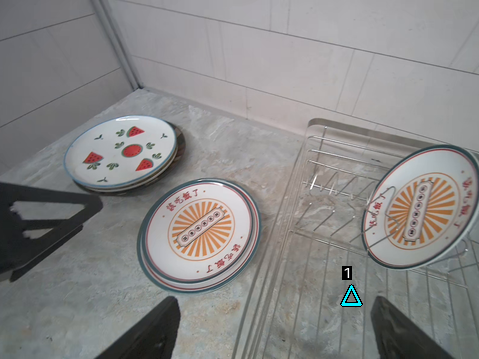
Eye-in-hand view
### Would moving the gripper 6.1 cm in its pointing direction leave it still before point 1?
yep

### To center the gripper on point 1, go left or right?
right

